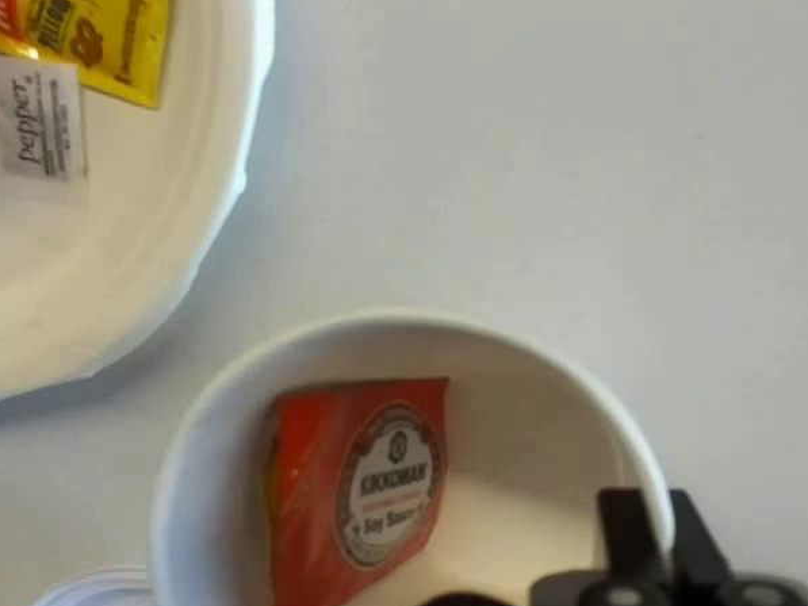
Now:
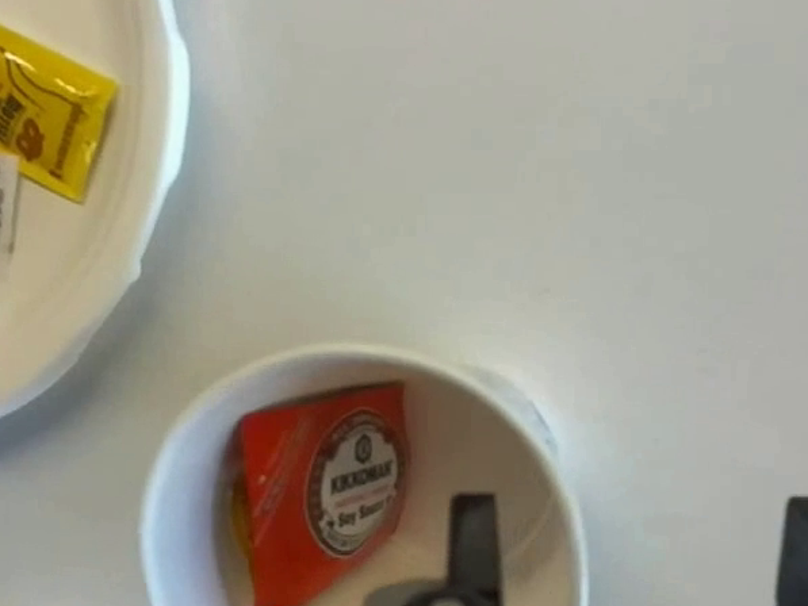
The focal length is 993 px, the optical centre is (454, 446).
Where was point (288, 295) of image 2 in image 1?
[404, 184]
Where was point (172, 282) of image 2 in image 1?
[271, 185]
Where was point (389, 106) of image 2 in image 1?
out of view
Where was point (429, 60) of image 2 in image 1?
out of view
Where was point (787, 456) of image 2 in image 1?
out of view
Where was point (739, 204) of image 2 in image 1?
out of view
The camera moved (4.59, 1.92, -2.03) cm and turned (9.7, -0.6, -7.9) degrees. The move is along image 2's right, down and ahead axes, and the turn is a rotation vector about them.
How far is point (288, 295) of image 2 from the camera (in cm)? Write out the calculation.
In image 1: (404, 184)
Lens distortion: small
Without the rotation = (404, 184) rotated by (-9.7, 0.6, 7.9) degrees = (440, 354)
Disparity in x = 440 - 288 = 152 px
Pixels from centre = 440 - 454 = -14 px
Depth = (focal length * move right - pixels from centre * move ahead) / disparity = (993 * 4.59 - (-14) * (-2.03)) / 152 = (4557.87 - 28.42) / 152 = 4529.45 / 152 = 29.8 cm
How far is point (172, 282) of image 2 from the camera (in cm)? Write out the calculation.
In image 1: (271, 185)
Lens distortion: small
Without the rotation = (271, 185) rotated by (-9.7, 0.6, 7.9) degrees = (312, 337)
Disparity in x = 312 - 172 = 140 px
Pixels from centre = 312 - 454 = -142 px
Depth = (focal length * move right - pixels from centre * move ahead) / disparity = (993 * 4.59 - (-142) * (-2.03)) / 140 = (4557.87 - 288.26) / 140 = 4269.61 / 140 = 30.5 cm
